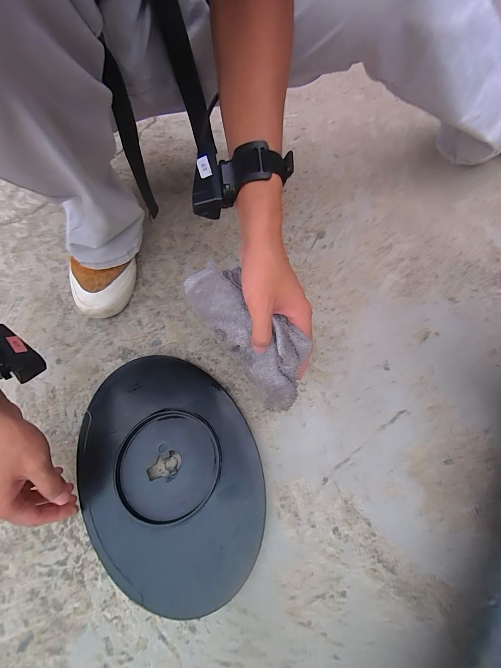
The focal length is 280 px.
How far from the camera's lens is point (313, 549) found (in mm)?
325

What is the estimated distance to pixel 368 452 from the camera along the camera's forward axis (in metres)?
0.36

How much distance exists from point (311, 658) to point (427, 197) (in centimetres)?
71.7

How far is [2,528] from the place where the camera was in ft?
1.15

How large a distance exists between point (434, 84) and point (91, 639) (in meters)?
0.84

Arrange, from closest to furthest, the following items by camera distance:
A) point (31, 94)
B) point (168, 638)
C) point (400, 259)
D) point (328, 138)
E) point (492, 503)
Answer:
point (31, 94) → point (168, 638) → point (492, 503) → point (400, 259) → point (328, 138)

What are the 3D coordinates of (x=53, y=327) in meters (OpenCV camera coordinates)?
(-0.331, -0.011, 0.462)

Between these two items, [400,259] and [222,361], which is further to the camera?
[400,259]

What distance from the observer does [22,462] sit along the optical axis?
0.873 ft

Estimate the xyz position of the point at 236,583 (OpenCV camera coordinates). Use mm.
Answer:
(-15, 272, 300)

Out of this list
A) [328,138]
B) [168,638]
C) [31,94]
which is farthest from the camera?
[328,138]

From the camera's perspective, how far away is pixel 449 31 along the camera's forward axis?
1.152 ft

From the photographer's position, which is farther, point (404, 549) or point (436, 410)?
point (436, 410)

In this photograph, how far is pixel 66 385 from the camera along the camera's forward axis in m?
0.42

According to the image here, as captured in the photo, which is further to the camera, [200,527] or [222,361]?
[222,361]

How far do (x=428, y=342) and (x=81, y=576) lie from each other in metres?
0.55

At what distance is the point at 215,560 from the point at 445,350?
41.6cm

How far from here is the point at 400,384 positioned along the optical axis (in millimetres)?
397

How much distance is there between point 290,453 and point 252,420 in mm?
66

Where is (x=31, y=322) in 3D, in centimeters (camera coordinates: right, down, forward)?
(-36.9, -2.0, 46.4)

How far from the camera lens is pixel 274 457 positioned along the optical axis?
0.37m

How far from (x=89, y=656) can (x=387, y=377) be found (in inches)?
19.01

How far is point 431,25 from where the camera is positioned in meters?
0.34
